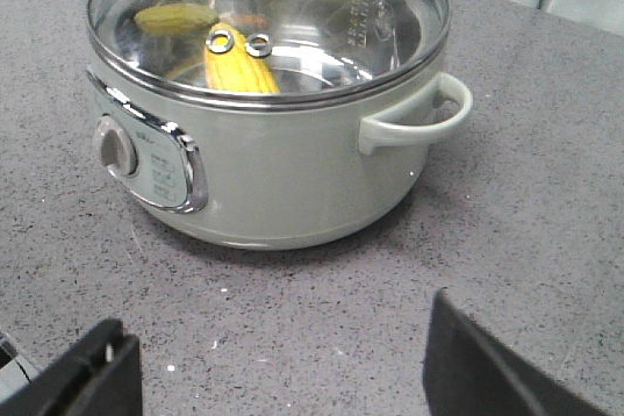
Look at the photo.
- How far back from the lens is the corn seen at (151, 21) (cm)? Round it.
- 41 cm
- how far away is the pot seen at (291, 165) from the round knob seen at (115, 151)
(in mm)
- 113 mm
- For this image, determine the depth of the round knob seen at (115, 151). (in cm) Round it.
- 36 cm
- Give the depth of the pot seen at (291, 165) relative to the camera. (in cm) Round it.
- 33 cm
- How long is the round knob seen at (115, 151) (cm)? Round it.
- 4 cm
